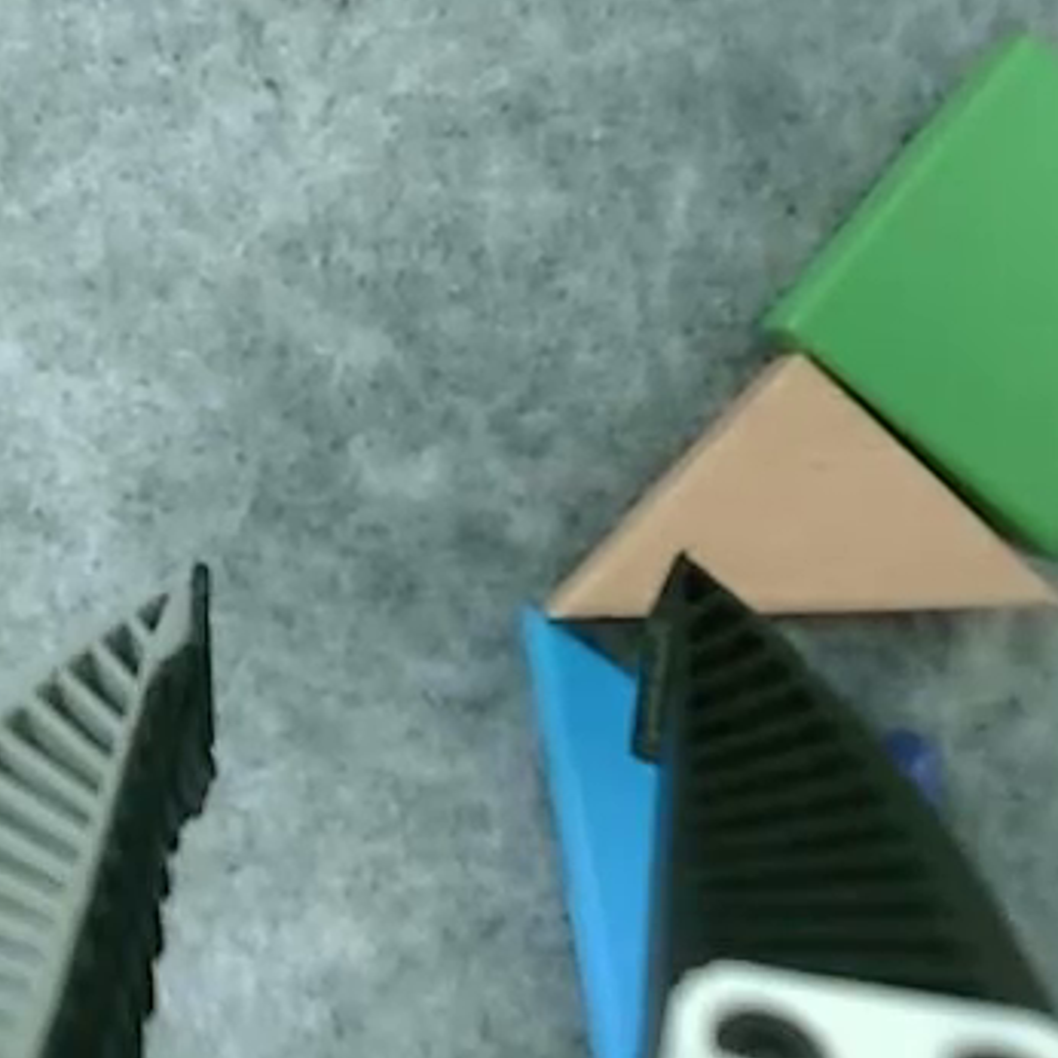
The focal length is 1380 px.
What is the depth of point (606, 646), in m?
0.137
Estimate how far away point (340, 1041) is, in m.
0.143
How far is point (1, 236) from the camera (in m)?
0.136
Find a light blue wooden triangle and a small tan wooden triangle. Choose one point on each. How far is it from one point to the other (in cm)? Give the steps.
Light blue wooden triangle: at (588, 851), depth ≈ 13.3 cm
Small tan wooden triangle: at (811, 518), depth ≈ 12.9 cm
Difference across the image ≈ 3.8 cm
Depth difference = 13.3 - 12.9 = 0.4 cm
Straight-line distance = √(difference across the image² + depth difference²) = √(3.8² + 0.4²) = 3.8 cm
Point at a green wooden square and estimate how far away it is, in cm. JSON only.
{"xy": [1041, 285], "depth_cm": 12.7}
